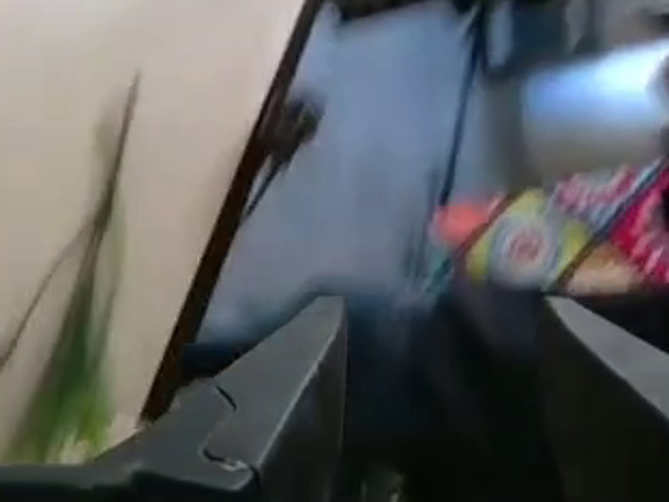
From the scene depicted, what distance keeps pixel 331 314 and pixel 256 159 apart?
58.9cm

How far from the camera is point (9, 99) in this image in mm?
472

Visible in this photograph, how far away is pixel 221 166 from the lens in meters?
0.641

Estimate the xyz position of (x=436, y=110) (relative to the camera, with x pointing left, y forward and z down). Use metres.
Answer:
(-0.429, 2.878, -0.592)

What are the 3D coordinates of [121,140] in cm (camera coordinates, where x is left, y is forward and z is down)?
(16.8, 54.7, -8.7)

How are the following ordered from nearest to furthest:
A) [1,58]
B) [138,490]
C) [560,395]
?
1. [138,490]
2. [560,395]
3. [1,58]

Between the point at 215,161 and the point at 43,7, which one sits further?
the point at 215,161

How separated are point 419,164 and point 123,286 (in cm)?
226.6

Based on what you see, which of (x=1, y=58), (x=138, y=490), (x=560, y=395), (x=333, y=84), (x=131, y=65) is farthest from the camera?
(x=333, y=84)

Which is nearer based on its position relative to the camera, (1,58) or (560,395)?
(560,395)

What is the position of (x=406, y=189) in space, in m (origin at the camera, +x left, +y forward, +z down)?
(-0.275, 2.631, -0.235)

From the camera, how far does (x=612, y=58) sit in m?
3.365

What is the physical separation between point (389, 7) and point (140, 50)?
1.929 ft

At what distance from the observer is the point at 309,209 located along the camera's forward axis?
212.6 centimetres

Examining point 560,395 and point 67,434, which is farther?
point 67,434

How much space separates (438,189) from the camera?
112.32 inches

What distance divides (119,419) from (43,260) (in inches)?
5.33

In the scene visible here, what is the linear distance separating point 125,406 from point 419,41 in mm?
2503

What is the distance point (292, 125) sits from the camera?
0.716 m

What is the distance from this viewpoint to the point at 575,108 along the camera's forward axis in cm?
345.9

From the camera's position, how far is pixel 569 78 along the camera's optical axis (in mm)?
3466

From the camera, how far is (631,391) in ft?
0.240

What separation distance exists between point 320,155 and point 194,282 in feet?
5.295
